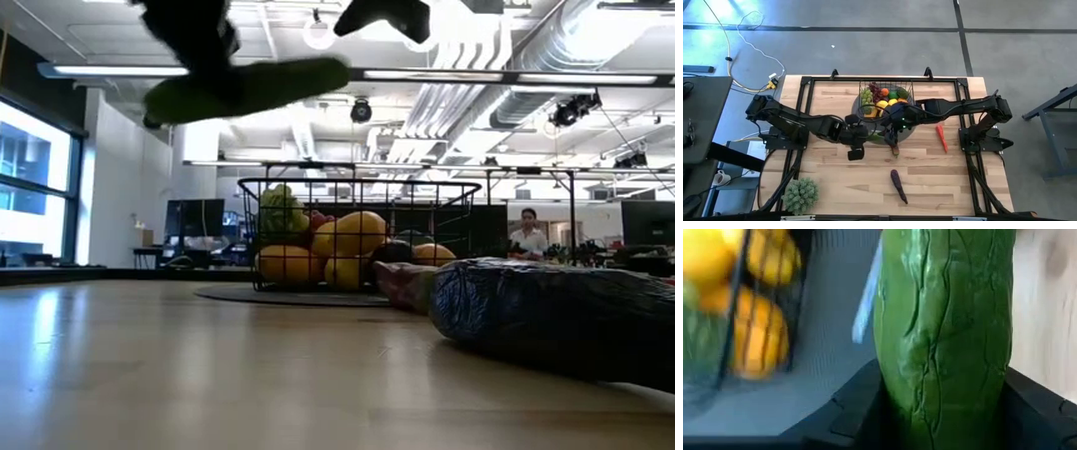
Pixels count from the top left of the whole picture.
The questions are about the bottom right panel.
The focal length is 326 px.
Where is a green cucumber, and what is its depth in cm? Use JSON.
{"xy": [947, 275], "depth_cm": 7.3}
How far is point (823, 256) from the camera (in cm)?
29.9
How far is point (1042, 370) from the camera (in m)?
0.25
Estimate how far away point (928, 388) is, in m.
0.07
